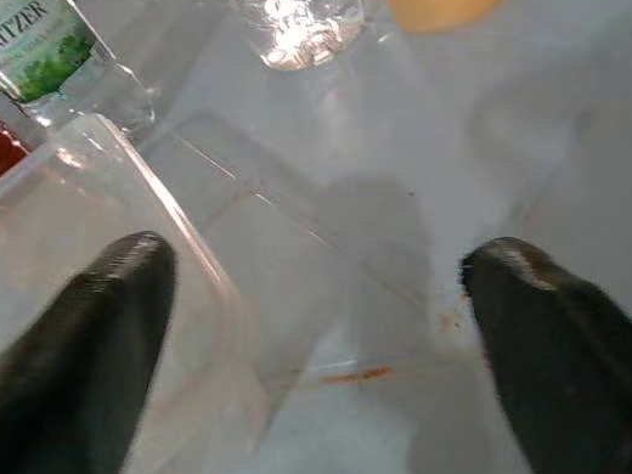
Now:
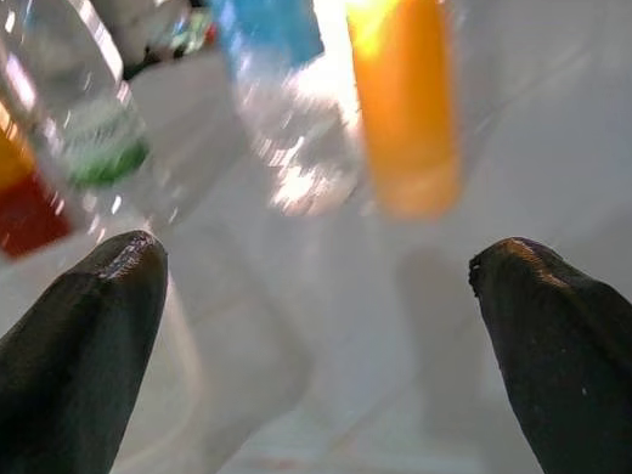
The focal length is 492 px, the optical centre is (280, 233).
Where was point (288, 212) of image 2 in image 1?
[288, 68]
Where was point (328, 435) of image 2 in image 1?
[425, 323]
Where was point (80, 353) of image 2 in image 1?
on the gripper
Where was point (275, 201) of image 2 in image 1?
[269, 61]
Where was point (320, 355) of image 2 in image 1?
[381, 224]
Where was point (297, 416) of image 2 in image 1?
[372, 308]
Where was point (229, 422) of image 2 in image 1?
[281, 337]
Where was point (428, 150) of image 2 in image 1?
out of view
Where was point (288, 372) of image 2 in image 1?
[344, 256]
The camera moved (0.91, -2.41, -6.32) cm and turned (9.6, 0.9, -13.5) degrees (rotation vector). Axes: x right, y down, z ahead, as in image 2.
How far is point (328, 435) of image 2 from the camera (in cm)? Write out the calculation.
Same point in image 1: (425, 323)
Lens distortion: small
Corrected for the turn = (425, 323) rotated by (-9.6, -0.9, 13.5) degrees = (388, 443)
Parallax in x = 388 − 328 = 60 px
Pixels from centre = 388 − 280 = 108 px
Depth = (focal length × move right − pixels from centre × move ahead) ÷ parallax = (492 × 0.91 − 108 × (-6.32)) ÷ 60 = (447.72 − (-682.56)) ÷ 60 = 1130.28 ÷ 60 = 18.8 cm
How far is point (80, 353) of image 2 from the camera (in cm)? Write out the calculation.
Same point in image 1: it moves with the camera, so can't triangulate
Estimated depth ≈ 6.4 cm
